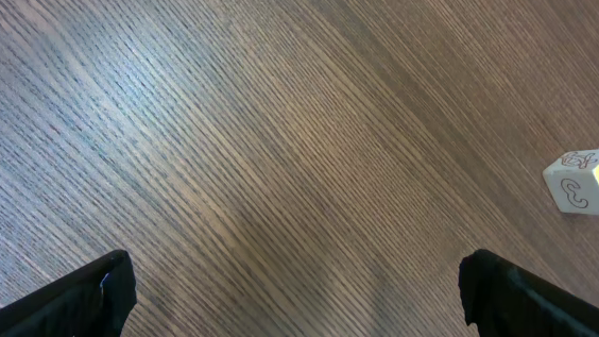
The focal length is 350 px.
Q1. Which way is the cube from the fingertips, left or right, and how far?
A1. right 16.7 centimetres

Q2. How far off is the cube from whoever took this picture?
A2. approx. 19.5 centimetres

